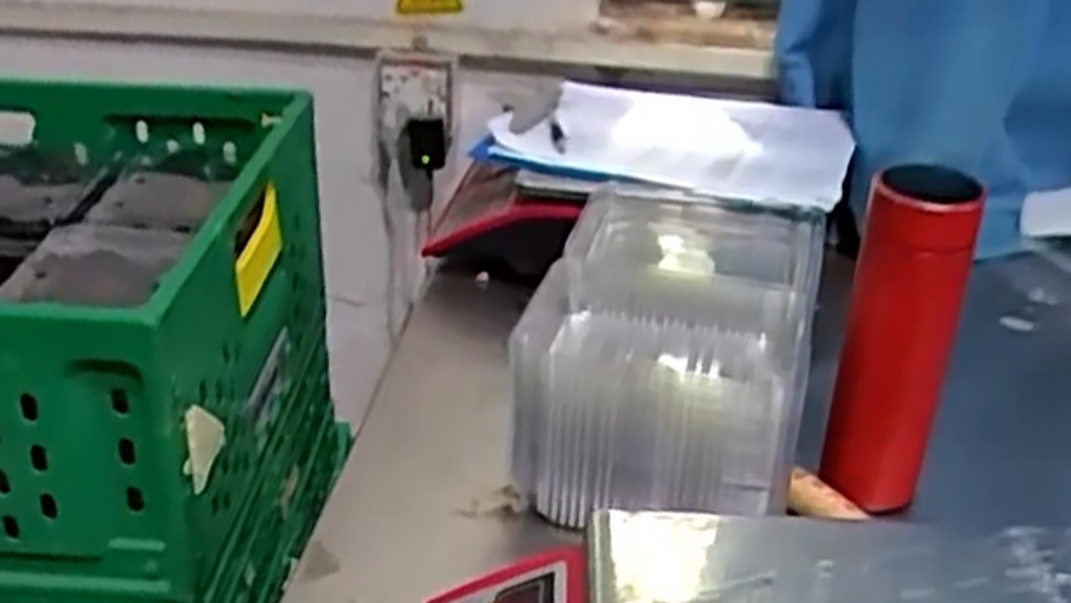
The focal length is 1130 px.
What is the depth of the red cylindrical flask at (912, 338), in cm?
70.8
